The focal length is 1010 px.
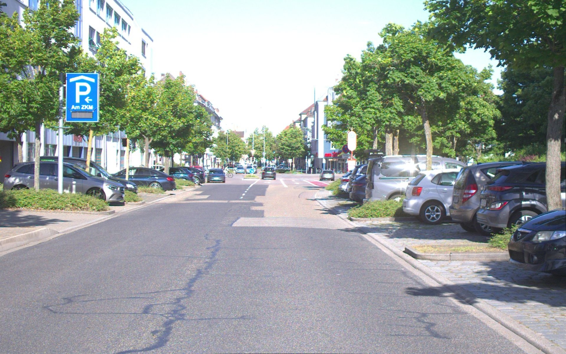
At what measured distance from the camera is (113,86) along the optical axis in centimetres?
3935

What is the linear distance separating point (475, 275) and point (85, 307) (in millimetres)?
6043

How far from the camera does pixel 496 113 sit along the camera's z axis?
71187 millimetres

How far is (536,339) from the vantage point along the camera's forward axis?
8.93m

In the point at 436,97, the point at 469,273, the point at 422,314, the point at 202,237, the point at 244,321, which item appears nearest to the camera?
the point at 244,321

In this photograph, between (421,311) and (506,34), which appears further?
(506,34)

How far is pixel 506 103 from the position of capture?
75858 mm

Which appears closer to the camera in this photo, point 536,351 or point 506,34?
point 536,351

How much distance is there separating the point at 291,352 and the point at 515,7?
9011mm

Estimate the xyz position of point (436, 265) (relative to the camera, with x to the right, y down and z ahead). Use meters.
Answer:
(2.44, 1.44, 15.85)

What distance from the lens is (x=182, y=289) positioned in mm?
12258

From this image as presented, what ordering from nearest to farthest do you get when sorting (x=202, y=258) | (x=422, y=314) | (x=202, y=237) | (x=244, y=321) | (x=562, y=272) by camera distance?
(x=244, y=321) < (x=422, y=314) < (x=562, y=272) < (x=202, y=258) < (x=202, y=237)

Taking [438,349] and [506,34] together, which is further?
[506,34]

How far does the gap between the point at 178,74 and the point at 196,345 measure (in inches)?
2638

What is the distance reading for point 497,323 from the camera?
10.1 meters

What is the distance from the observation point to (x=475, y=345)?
8749mm

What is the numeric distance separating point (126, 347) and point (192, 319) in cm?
167

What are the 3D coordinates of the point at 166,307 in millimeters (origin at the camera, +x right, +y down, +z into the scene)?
(-1215, 1410, 10697)

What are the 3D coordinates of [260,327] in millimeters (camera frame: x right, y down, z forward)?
(-191, 1410, 9330)

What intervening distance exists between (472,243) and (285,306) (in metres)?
9.96

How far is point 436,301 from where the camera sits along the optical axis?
467 inches

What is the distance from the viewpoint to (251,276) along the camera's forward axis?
13.8m

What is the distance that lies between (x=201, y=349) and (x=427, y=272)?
7.40 m
